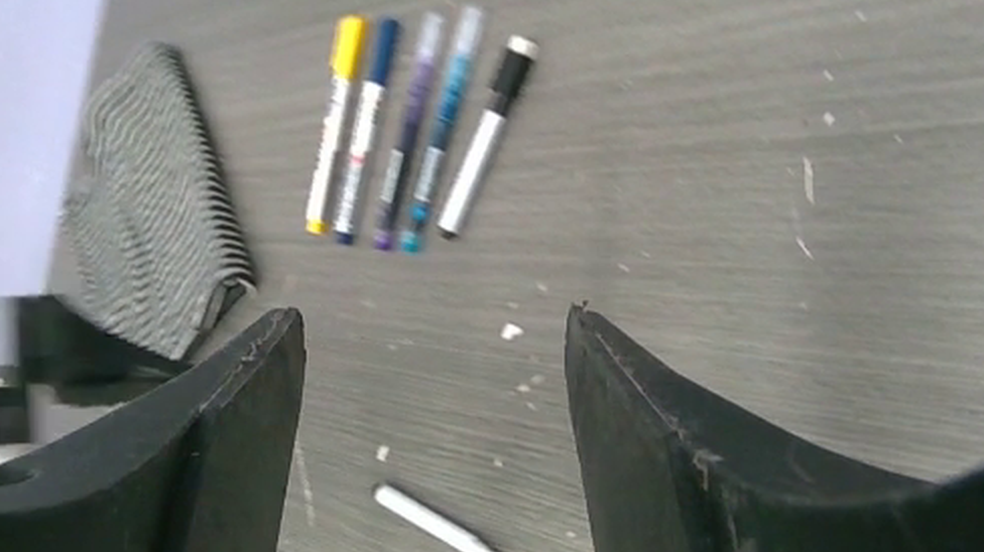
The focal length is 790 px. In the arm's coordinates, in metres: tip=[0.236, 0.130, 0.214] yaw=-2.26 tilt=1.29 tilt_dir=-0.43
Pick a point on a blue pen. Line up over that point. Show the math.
Blue pen: pixel (470, 23)
Going straight down, the gripper lands at: (793, 399)
Gap right in the image ~ -0.143 m
Gap up in the image ~ 0.214 m
Image right, in the arm's axes = (cos(yaw), sin(yaw)) = (cos(-2.26), sin(-2.26)) = (-0.636, -0.772)
Image up, in the arm's axes = (-sin(yaw), cos(yaw)) = (0.772, -0.636)
Move = gap right * image right + gap up * image up = -0.143 * (-0.636, -0.772) + 0.214 * (0.772, -0.636) = (0.256, -0.026) m
Target = tip + move = (0.236, 0.130) + (0.256, -0.026) = (0.492, 0.104) m
Length of the move = sqrt(0.256**2 + (-0.026)**2) = 0.257 m
Lined up to begin with (within 0.02 m)? 0.257 >= 0.02, so no
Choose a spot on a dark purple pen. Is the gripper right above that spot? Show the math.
Dark purple pen: pixel (430, 35)
Going straight down, the gripper lands at: (793, 399)
Gap right in the image ~ -0.173 m
Gap up in the image ~ 0.218 m
Image right, in the arm's axes = (cos(yaw), sin(yaw)) = (cos(-2.26), sin(-2.26)) = (-0.636, -0.772)
Image up, in the arm's axes = (-sin(yaw), cos(yaw)) = (0.772, -0.636)
Move = gap right * image right + gap up * image up = -0.173 * (-0.636, -0.772) + 0.218 * (0.772, -0.636) = (0.278, -0.005) m
Target = tip + move = (0.236, 0.130) + (0.278, -0.005) = (0.514, 0.125) m
Length of the move = sqrt(0.278**2 + (-0.005)**2) = 0.278 m
Lined up (within 0.02 m)? 0.278 >= 0.02, so no
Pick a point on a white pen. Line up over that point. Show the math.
White pen: pixel (398, 502)
Going straight down, the gripper lands at: (793, 399)
Gap right in the image ~ -0.204 m
Gap up in the image ~ -0.040 m
Image right, in the arm's axes = (cos(yaw), sin(yaw)) = (cos(-2.26), sin(-2.26)) = (-0.636, -0.772)
Image up, in the arm's axes = (-sin(yaw), cos(yaw)) = (0.772, -0.636)
Move = gap right * image right + gap up * image up = -0.204 * (-0.636, -0.772) + (-0.040) * (0.772, -0.636) = (0.099, 0.183) m
Target = tip + move = (0.236, 0.130) + (0.099, 0.183) = (0.335, 0.313) m
Length of the move = sqrt(0.099**2 + 0.183**2) = 0.208 m
Lined up to begin with (within 0.02 m)? 0.208 >= 0.02, so no
